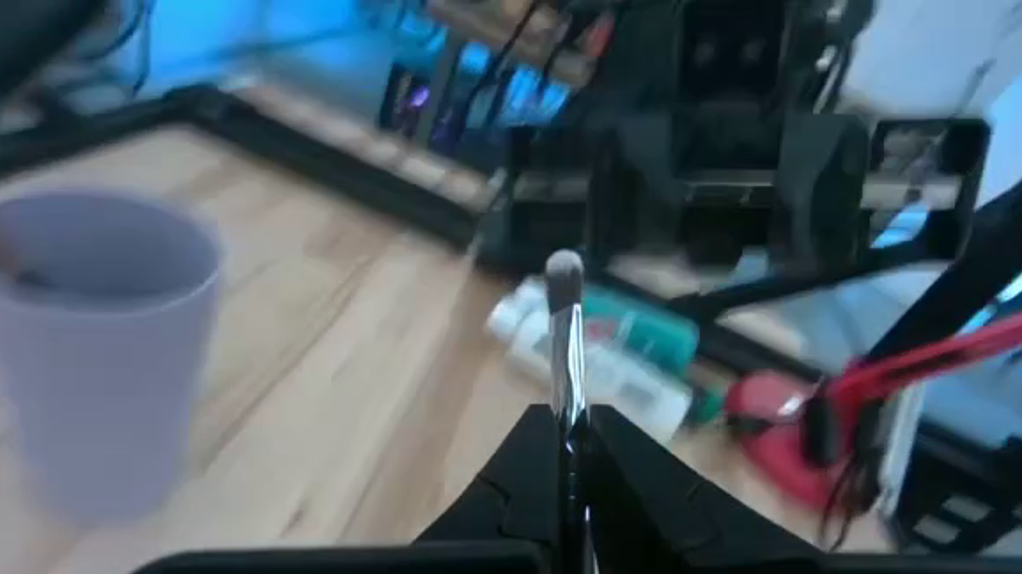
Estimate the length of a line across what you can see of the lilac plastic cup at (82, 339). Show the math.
Real size ≈ 13.3 cm
Edge pixels: (48, 506), (113, 192)
Size in pixels = √((113 − 48)² + (506 − 192)²) = 321 px
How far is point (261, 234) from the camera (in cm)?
46.0
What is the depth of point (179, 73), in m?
2.494
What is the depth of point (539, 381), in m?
0.455
